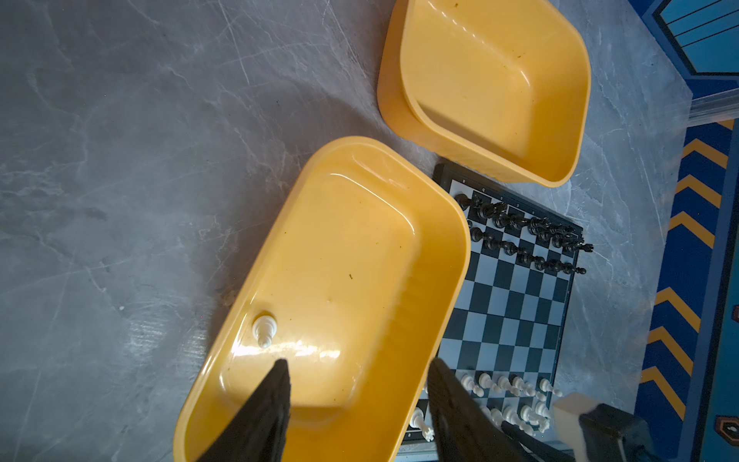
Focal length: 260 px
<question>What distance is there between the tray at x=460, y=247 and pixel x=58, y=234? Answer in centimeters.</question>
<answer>My estimate is 29.7 cm.</answer>
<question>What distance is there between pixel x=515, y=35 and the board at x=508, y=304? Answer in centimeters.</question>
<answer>My estimate is 29.8 cm.</answer>
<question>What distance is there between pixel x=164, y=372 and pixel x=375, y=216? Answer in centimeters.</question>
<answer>My estimate is 21.1 cm.</answer>
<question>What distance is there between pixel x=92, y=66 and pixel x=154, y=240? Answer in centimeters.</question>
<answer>My estimate is 11.6 cm.</answer>
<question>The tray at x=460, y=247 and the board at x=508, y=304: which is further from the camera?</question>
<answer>It's the board.</answer>
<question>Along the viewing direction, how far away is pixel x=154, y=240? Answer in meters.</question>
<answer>Pixel x=154, y=240 sits about 0.192 m away.</answer>
